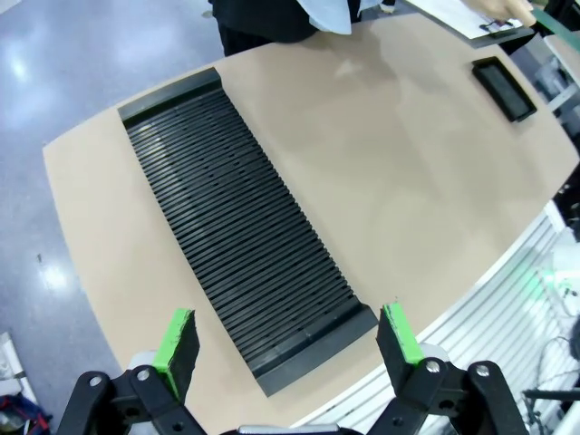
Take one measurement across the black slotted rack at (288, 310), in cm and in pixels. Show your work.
Physical span ~ 17.5 cm
Opposite edges: (186, 257), (289, 193)
Span in pixels = sqrt((289 - 186)**2 + (257 - 193)**2) = 121 px
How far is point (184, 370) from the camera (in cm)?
11.6
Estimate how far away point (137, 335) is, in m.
0.408
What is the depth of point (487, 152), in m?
0.608
